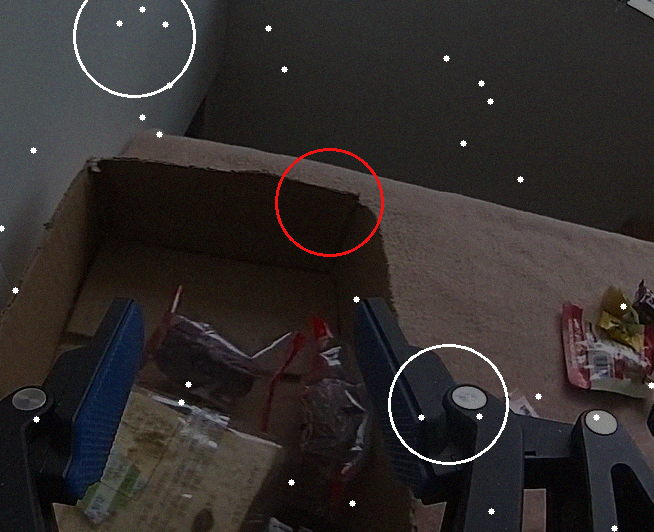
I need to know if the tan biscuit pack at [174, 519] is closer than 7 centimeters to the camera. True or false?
False
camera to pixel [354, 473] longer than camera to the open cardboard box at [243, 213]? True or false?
False
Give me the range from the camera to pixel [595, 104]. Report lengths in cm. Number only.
75.2
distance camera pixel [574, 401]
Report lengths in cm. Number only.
28.2
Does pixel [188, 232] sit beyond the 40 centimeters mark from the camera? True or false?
False
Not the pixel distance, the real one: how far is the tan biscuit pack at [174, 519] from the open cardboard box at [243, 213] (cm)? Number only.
17.4
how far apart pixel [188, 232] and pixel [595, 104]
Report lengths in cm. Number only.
81.3
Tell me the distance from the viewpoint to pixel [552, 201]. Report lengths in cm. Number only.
92.2
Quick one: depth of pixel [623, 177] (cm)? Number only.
87.1
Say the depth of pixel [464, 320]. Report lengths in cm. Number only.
30.8
